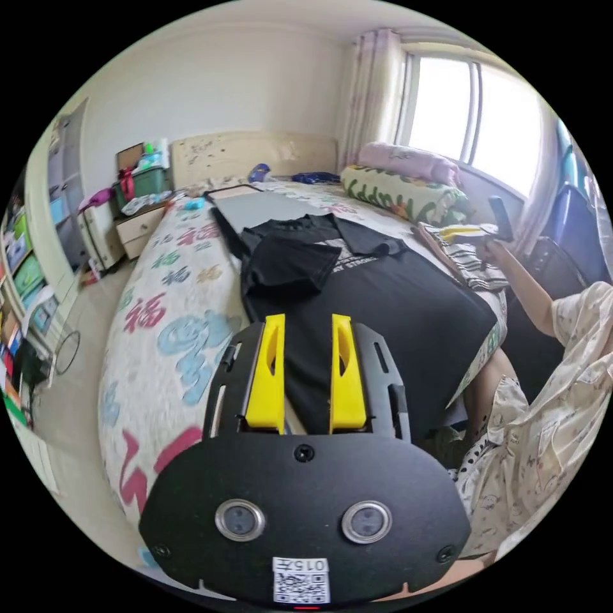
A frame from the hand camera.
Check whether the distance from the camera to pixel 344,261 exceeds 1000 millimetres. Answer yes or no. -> No
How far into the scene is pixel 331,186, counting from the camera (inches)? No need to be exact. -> 87 inches.
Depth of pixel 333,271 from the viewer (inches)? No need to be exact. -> About 23 inches from the camera.
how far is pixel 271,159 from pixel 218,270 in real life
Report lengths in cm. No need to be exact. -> The distance is about 277 centimetres.
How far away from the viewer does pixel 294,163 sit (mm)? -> Roughly 2368 millimetres from the viewpoint.
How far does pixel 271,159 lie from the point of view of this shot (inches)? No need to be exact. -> It's about 85 inches away.
